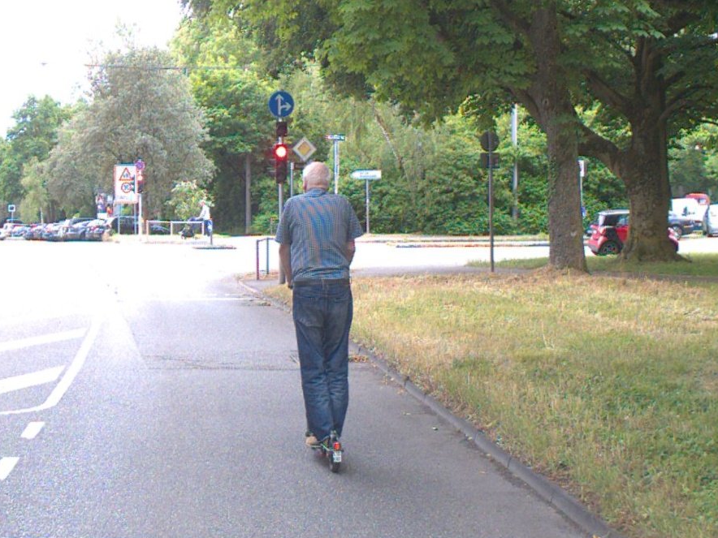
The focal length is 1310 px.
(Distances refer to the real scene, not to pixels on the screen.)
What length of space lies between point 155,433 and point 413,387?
3.35 meters

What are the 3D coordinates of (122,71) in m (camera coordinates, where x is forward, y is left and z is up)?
(68.47, 12.54, 10.01)

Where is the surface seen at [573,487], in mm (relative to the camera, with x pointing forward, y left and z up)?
(7600, -1208, -1180)

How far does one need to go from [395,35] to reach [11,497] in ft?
49.4

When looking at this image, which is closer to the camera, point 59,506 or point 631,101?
point 59,506

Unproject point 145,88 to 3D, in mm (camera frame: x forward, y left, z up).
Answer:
(68072, 11175, 9080)

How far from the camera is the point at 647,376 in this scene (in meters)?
10.4

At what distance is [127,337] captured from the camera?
57.0ft

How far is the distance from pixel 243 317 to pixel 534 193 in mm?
42889

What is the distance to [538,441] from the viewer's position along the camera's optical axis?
8.31 metres

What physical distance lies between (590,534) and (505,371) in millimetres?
4543

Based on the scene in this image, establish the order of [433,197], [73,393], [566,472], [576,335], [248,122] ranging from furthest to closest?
[248,122], [433,197], [576,335], [73,393], [566,472]

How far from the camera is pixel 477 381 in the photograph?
10525 mm

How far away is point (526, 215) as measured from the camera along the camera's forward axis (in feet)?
204

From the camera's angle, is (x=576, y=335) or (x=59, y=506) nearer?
(x=59, y=506)

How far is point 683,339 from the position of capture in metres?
12.9

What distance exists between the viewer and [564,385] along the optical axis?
34.1 ft

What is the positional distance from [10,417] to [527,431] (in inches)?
161

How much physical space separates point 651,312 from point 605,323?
143cm

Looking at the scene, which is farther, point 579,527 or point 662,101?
point 662,101

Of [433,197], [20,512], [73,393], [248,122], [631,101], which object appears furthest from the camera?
[248,122]

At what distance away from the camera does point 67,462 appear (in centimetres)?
835

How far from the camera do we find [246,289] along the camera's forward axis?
29.1 m
